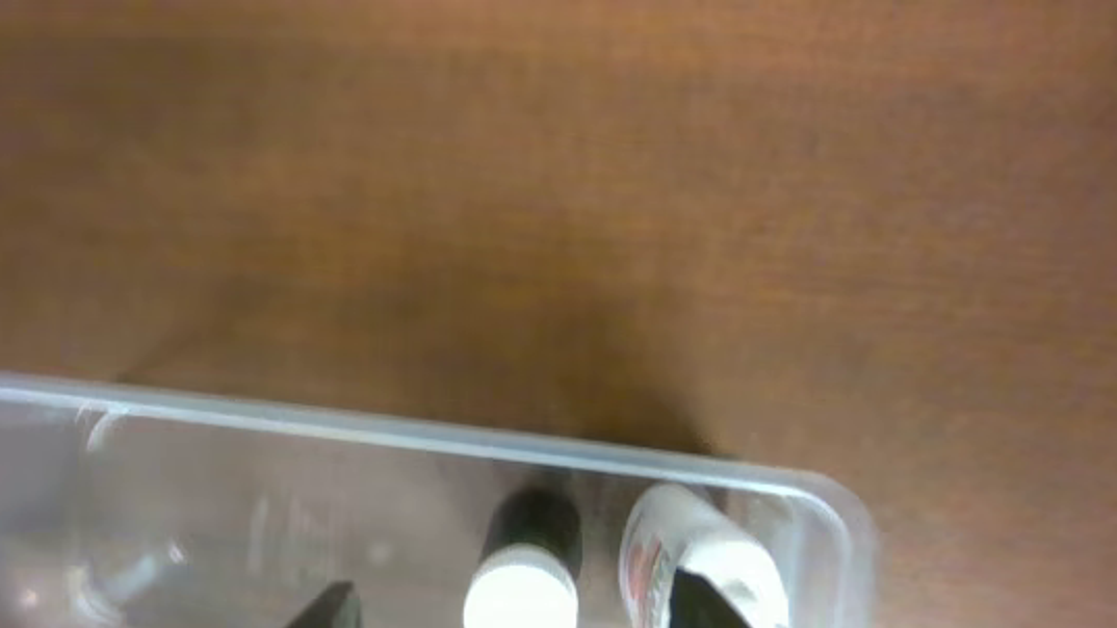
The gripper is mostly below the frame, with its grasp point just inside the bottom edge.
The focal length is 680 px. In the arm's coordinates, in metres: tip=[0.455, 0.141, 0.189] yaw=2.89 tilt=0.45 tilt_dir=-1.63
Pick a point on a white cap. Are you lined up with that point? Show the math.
White cap: at (523, 589)
Where the gripper would land: (530, 459)
Error right in the image ≈ 0.001 m
Error up in the image ≈ -0.021 m
Image right, in the arm's axes = (cos(yaw), sin(yaw)) = (cos(2.89), sin(2.89)) = (-0.969, 0.249)
Image up, in the arm's axes = (-sin(yaw), cos(yaw)) = (-0.249, -0.969)
Move = error right × image right + error up × image up = 0.001 × (-0.969, 0.249) + (-0.021) × (-0.249, -0.969) = (0.004, 0.021) m
New position = tip + move = (0.455, 0.141) + (0.004, 0.021) = (0.459, 0.162) m
Length of the move = √(0.004² + 0.021²) = 0.021 m
Lined up (within 0.02 m)? 0.021 ≥ 0.02, so no
